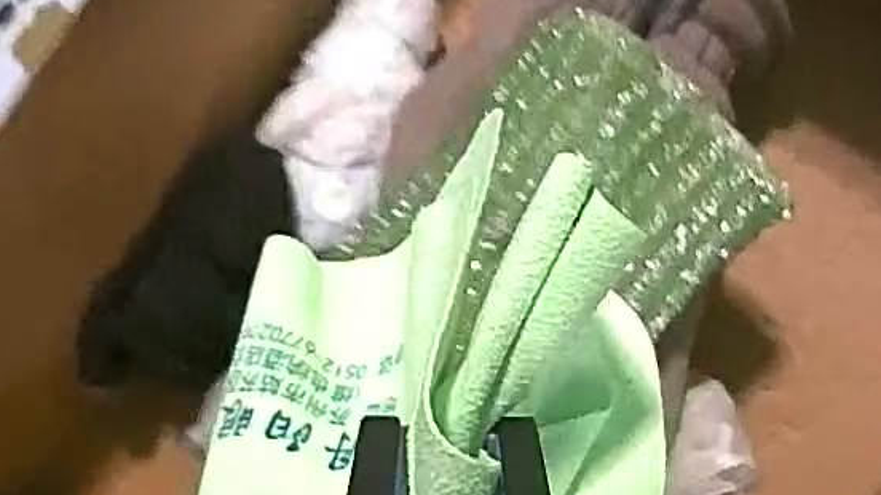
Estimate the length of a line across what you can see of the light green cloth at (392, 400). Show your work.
True span ~ 6.7 cm
Endpoints: (234, 355), (664, 478)
Apparent span = sqrt((664 - 234)**2 + (478 - 355)**2) = 447 px
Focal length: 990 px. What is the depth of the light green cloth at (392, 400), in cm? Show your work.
Depth = focal length * true span / apparent span = 990 * 6.7 / 447 = 14.8 cm
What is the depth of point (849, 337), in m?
0.259
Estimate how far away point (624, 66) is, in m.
0.228
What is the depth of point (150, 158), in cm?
28.7
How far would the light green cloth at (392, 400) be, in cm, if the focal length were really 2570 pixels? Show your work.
Depth = focal length * true span / apparent span = 2570 * 6.7 / 447 = 38.5 cm
